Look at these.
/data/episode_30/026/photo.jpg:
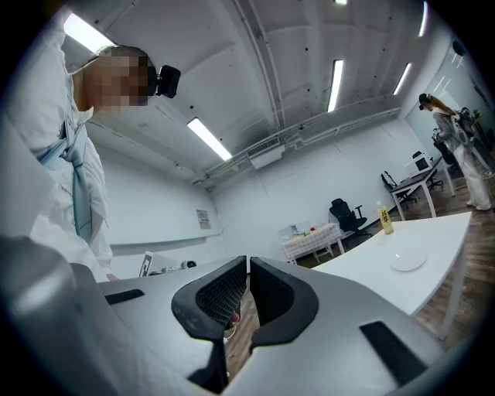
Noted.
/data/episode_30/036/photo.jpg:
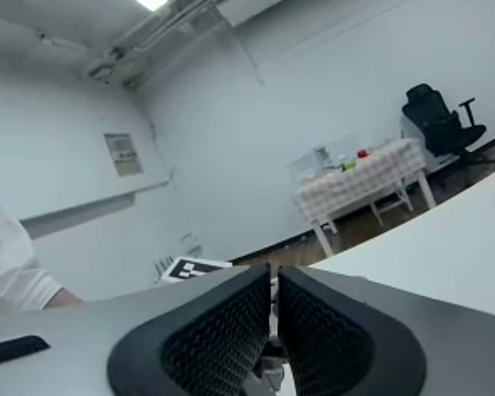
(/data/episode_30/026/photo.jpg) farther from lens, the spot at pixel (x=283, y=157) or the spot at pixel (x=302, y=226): spot at pixel (x=283, y=157)
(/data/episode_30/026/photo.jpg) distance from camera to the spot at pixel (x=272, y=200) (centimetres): 323
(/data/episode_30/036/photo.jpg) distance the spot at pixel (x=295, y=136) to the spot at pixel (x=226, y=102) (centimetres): 99
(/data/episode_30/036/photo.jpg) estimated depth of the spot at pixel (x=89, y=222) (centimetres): 234
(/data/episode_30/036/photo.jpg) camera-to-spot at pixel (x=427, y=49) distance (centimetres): 219
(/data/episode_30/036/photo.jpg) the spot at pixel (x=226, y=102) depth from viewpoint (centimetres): 308
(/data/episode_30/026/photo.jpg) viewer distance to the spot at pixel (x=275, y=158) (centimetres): 320
